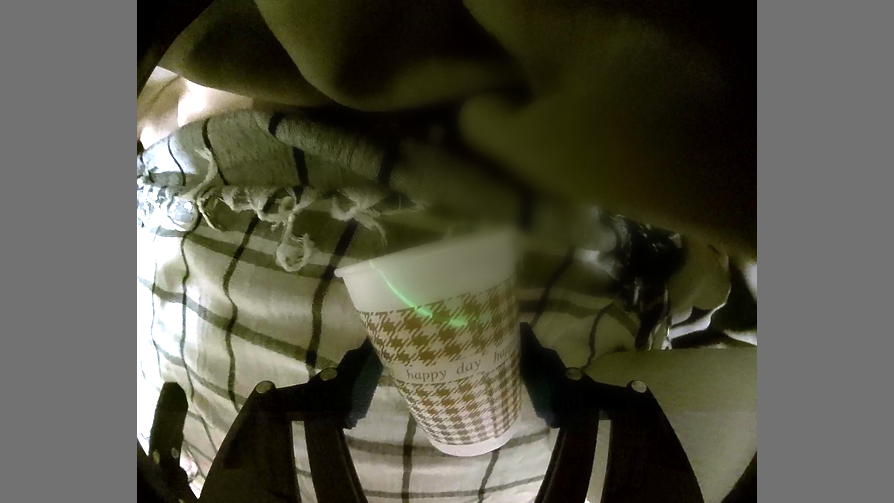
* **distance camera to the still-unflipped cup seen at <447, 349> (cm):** 7.4
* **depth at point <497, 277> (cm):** 7.6
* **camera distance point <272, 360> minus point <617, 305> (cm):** -3.5
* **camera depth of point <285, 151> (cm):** 8.7
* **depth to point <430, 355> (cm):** 7.4
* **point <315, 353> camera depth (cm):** 11.4
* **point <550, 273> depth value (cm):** 13.9
